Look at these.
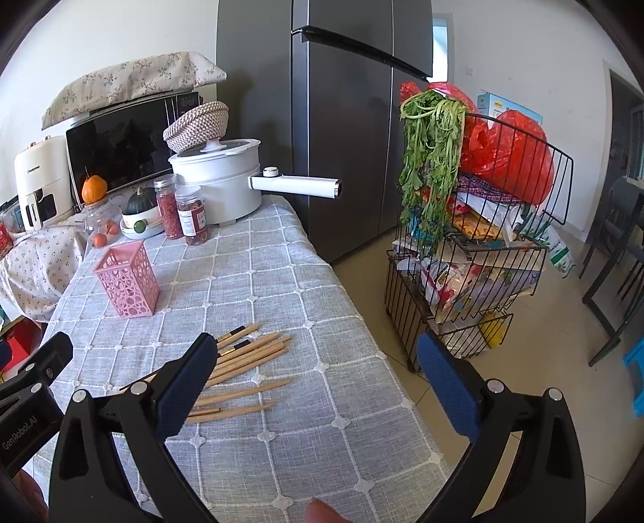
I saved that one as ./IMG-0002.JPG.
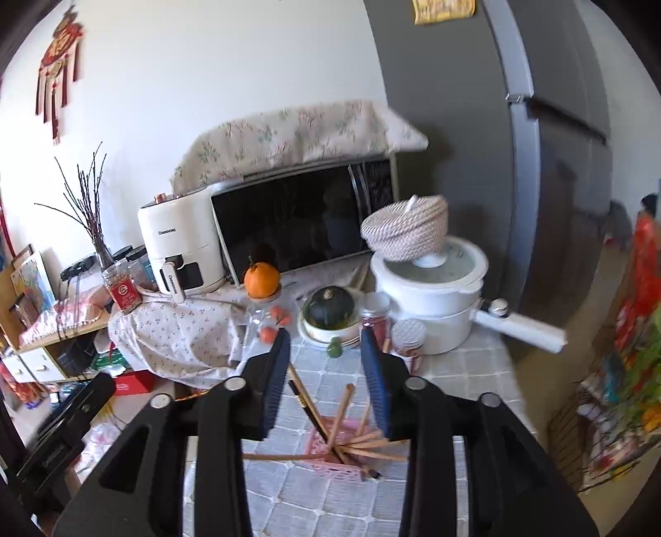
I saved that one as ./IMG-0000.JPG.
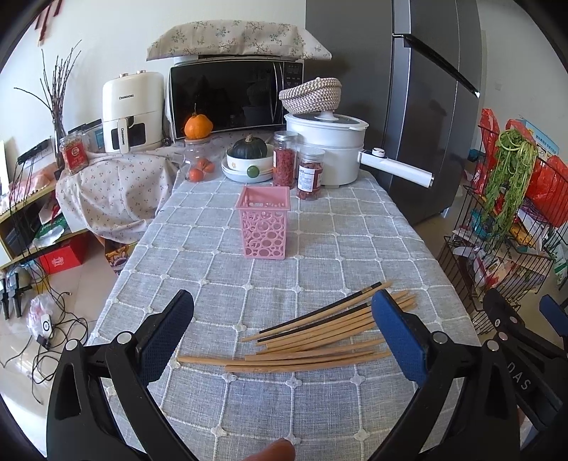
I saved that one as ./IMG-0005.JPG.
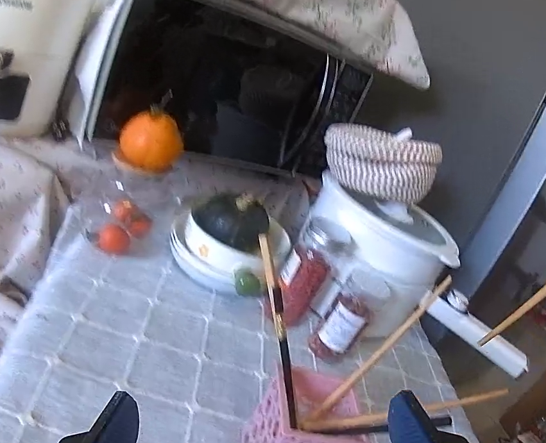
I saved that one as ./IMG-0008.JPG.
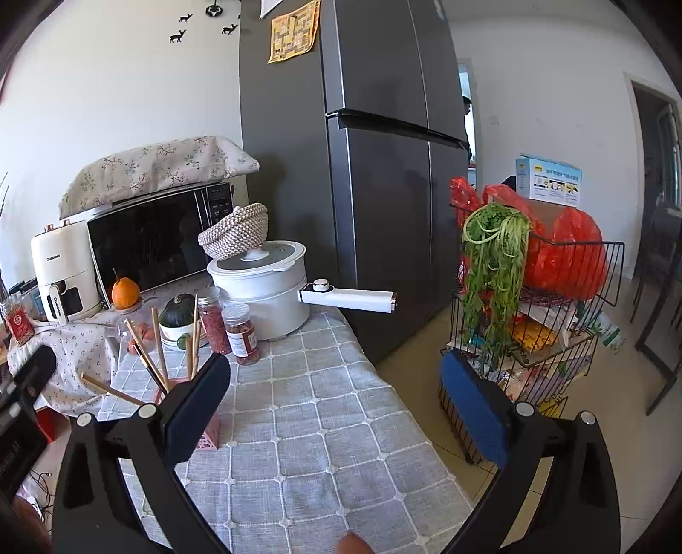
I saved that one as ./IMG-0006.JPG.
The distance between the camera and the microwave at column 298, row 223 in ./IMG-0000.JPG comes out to 61.0 centimetres.
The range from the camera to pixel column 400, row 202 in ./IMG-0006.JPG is 75.8 centimetres.
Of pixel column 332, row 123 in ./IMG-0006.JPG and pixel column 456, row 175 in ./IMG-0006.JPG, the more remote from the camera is pixel column 456, row 175 in ./IMG-0006.JPG.
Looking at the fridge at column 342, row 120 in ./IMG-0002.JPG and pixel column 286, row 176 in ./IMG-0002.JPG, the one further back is the fridge at column 342, row 120 in ./IMG-0002.JPG.
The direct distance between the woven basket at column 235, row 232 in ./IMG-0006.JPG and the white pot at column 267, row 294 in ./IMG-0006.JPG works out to 14.8 centimetres.
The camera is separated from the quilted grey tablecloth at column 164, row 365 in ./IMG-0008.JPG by 38.2 centimetres.
